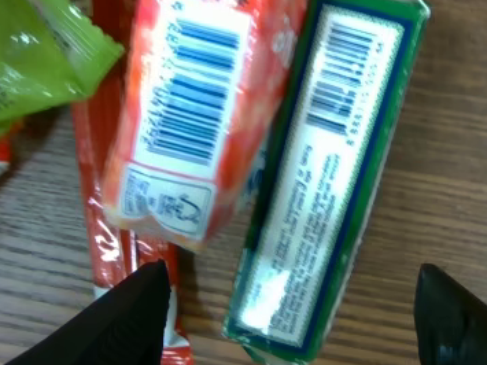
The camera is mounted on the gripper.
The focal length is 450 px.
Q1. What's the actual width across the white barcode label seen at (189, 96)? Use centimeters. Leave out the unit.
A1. 1.6

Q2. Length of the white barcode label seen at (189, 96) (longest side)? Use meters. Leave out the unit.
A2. 0.031

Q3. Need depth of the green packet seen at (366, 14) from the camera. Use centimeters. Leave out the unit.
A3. 9.4

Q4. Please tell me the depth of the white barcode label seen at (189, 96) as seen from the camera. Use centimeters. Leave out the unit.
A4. 8.0

